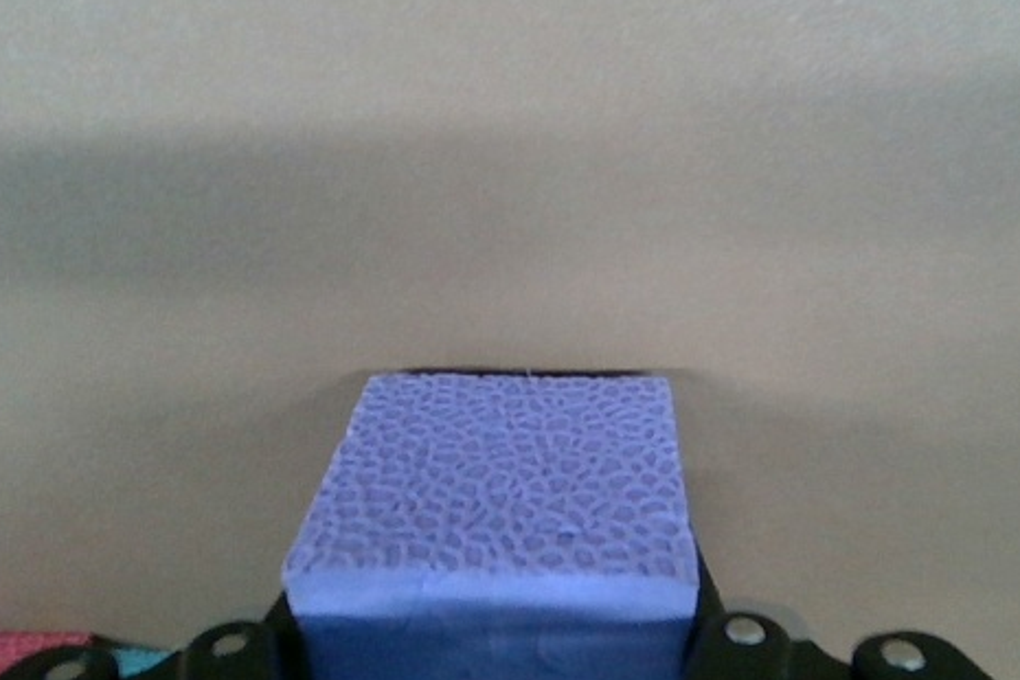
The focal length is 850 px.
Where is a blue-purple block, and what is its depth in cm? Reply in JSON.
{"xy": [490, 567], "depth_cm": 11.9}
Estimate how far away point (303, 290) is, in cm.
17.1
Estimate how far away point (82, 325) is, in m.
0.174
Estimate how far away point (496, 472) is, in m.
0.141
